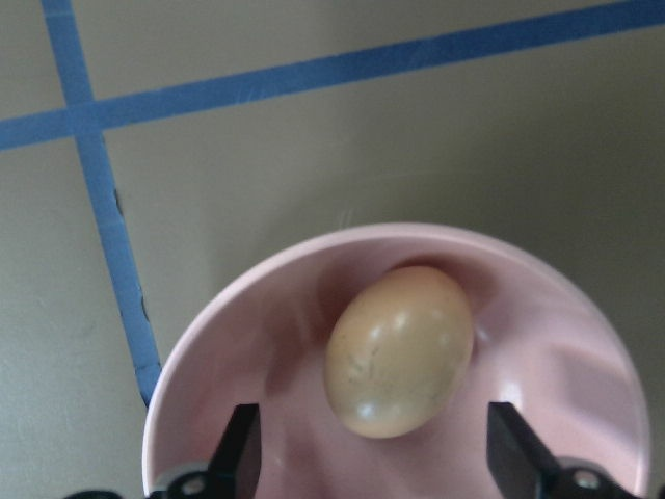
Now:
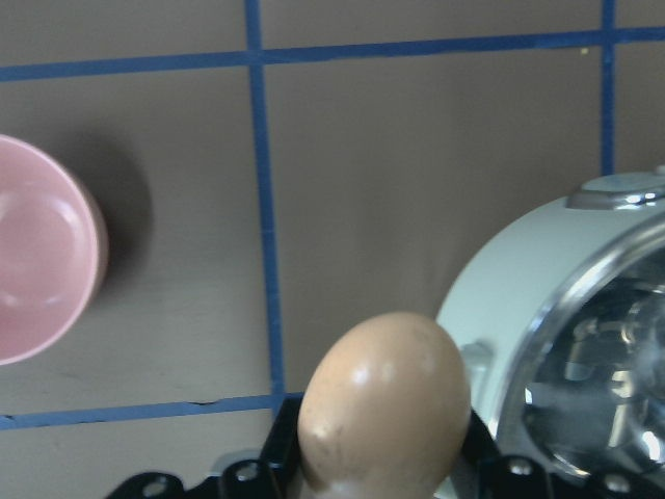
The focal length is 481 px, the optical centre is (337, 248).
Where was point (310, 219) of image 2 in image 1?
out of view
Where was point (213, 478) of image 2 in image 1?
on the gripper
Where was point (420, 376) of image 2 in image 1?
moved
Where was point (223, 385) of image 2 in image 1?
out of view
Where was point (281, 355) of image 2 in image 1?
out of view
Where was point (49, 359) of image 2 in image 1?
out of view
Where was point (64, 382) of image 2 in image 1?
out of view
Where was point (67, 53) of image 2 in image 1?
[363, 25]
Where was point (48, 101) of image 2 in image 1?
[334, 123]
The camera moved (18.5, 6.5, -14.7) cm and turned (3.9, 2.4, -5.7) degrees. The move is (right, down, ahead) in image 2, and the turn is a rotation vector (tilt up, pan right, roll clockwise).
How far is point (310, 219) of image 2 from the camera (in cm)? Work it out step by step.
In image 1: out of view, so can't triangulate
Estimated depth ≈ 33.0 cm
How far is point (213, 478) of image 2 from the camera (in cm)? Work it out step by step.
In image 1: it moves with the camera, so can't triangulate
Estimated depth ≈ 11.6 cm
